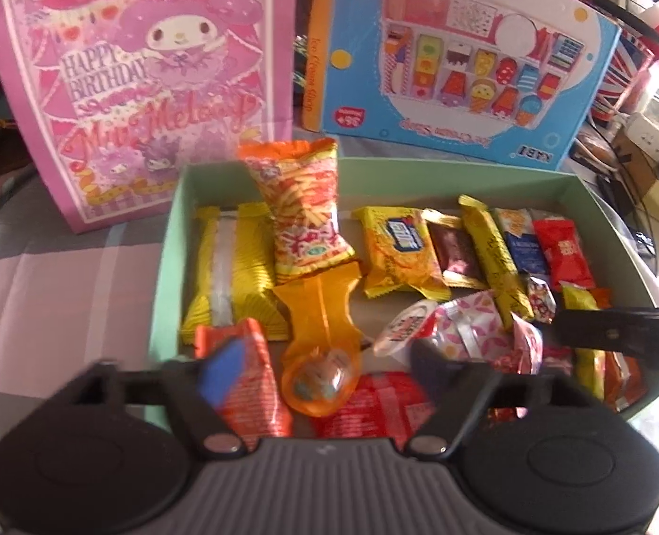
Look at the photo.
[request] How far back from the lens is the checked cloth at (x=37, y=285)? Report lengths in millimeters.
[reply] Roughly 223 mm from the viewpoint.
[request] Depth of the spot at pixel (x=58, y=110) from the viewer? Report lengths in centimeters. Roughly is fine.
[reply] That's 17 cm.
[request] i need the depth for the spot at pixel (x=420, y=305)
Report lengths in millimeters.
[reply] It's 212 mm away.
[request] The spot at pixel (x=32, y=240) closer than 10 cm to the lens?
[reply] No
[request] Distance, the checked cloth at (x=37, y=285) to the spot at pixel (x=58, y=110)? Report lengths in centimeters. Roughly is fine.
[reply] Roughly 15 cm.
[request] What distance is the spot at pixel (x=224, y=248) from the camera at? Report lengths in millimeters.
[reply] 237 mm.
